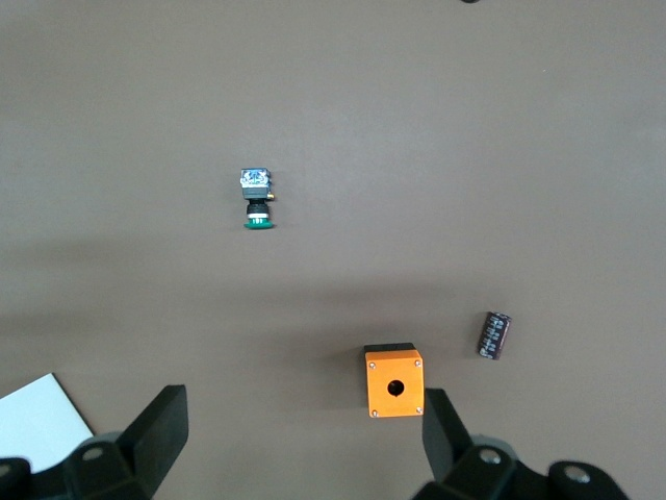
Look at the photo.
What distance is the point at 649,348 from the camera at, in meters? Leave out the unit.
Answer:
0.576
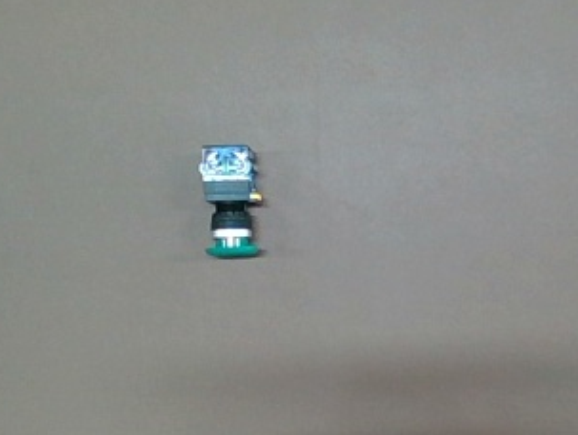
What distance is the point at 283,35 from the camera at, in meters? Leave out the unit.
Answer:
0.561
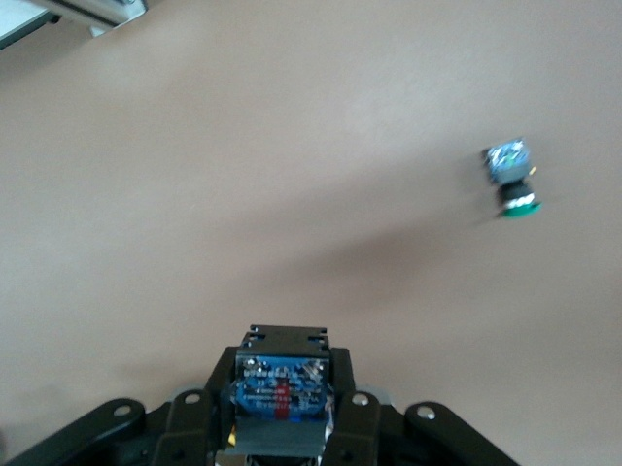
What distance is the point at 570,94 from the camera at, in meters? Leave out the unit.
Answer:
0.376
